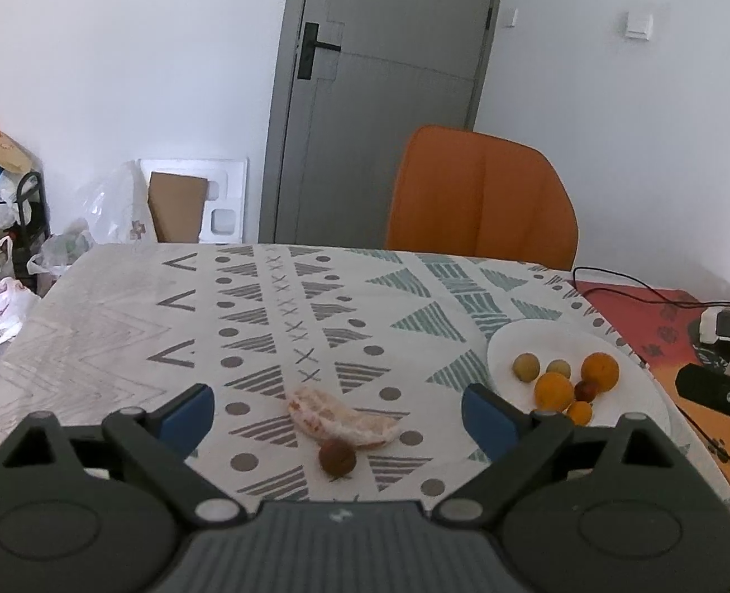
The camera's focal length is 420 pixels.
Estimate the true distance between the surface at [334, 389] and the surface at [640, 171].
It's about 104.7 centimeters.
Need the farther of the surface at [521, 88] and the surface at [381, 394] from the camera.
Probably the surface at [521, 88].
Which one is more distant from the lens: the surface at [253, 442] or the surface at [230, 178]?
The surface at [230, 178] sits farther back.
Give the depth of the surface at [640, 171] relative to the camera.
Roughly 90.6 centimeters.
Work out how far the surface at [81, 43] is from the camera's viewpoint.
The camera is 110.3 centimeters from the surface at [81, 43].
